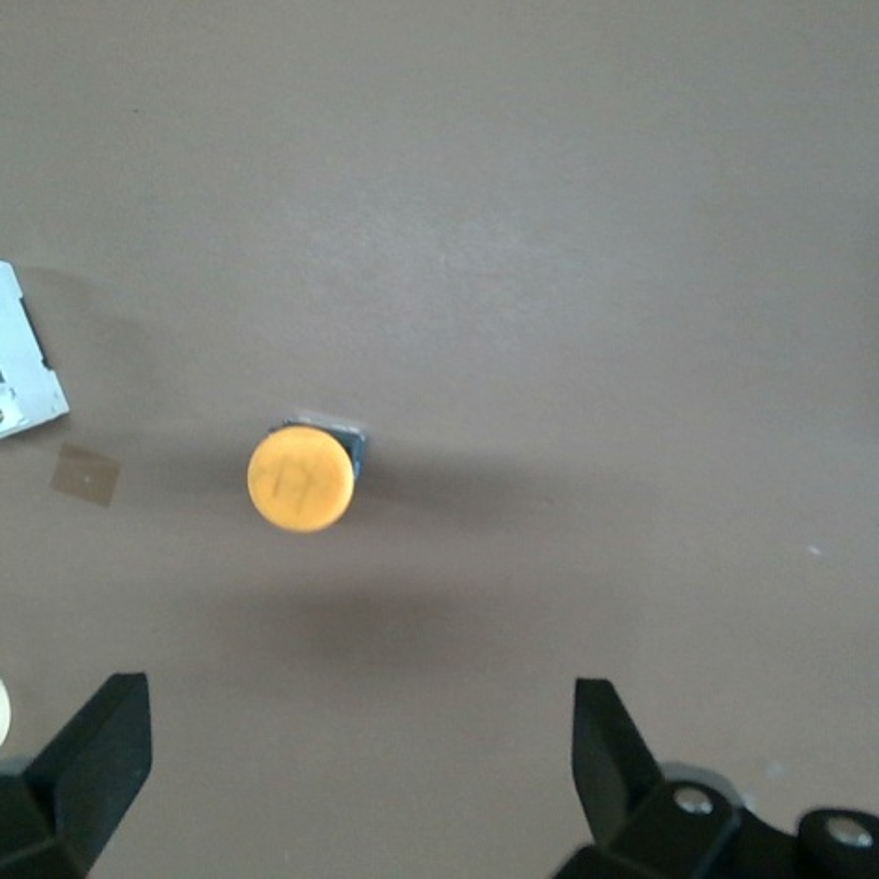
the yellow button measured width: 0.039 metres.
